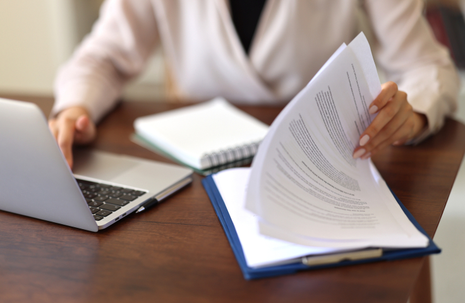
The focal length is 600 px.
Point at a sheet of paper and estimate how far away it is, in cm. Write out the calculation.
Position in the image: (325, 165)
Edges: (327, 246), (333, 57)
Span in the image = √((333 - 327)² + (246 - 57)²) = 189 px
Real span ≈ 22.3 cm
Distance from the camera = focal length · real span / span in the image = 600 · 22.3 / 189 = 70.8 cm
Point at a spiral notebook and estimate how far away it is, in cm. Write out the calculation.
Position in the image: (203, 134)
Edges: (136, 132), (263, 137)
Span in the image = √((263 - 136)² + (137 - 132)²) = 127 px
Real span ≈ 21.4 cm
Distance from the camera = focal length · real span / span in the image = 600 · 21.4 / 127 = 101.1 cm
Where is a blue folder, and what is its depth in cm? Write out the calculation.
Position in the image: (300, 266)
Edges: (224, 231), (438, 252)
Span in the image = √((438 - 224)² + (252 - 231)²) = 215 px
Real span ≈ 23.5 cm
Distance from the camera = focal length · real span / span in the image = 600 · 23.5 / 215 = 65.6 cm
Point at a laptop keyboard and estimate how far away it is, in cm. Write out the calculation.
Position in the image: (106, 197)
Edges: (82, 194), (146, 192)
Span in the image = √((146 - 82)² + (194 - 192)²) = 64 px
Real span ≈ 8.4 cm
Distance from the camera = focal length · real span / span in the image = 600 · 8.4 / 64 = 78.8 cm
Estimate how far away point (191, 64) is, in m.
1.331
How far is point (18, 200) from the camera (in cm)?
73.7
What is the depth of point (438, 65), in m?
1.072
